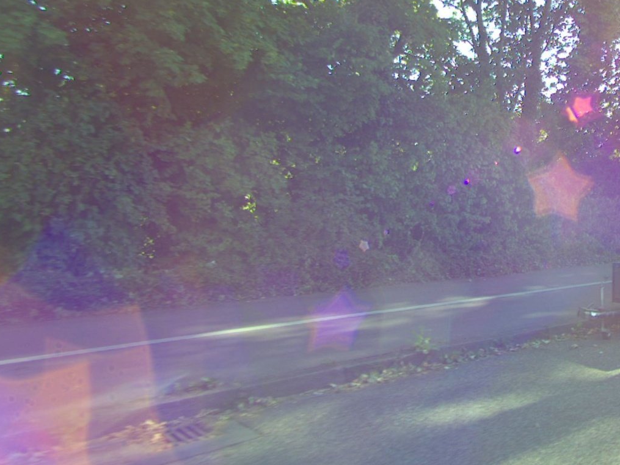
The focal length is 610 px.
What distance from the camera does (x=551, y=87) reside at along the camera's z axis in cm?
2017

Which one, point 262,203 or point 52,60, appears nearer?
point 52,60

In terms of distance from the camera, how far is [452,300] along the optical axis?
852 cm

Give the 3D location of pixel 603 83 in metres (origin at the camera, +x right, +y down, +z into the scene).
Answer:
(14.65, -7.18, 28.29)

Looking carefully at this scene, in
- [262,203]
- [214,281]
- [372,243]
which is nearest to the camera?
[214,281]

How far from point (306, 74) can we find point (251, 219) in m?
2.66

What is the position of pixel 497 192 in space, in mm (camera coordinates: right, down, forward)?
(3844, -786, 11993)

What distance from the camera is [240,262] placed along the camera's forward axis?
900cm

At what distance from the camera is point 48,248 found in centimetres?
760

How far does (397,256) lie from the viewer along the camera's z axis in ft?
34.2

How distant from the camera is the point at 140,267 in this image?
326 inches

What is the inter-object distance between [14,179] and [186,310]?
2.45m

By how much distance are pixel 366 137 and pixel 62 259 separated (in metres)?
5.50

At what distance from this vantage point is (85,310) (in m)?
7.56

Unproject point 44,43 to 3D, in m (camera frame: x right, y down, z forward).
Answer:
(-3.18, -2.23, 7.91)

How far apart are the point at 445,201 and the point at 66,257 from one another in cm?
641

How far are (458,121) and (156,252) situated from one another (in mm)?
6009

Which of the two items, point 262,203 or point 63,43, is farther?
point 262,203

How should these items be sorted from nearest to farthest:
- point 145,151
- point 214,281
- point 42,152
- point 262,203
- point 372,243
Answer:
point 42,152 → point 214,281 → point 145,151 → point 262,203 → point 372,243

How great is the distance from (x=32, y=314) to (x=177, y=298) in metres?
1.59

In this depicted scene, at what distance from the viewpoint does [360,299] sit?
28.2 feet

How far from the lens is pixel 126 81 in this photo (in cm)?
808

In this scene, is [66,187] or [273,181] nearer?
[66,187]
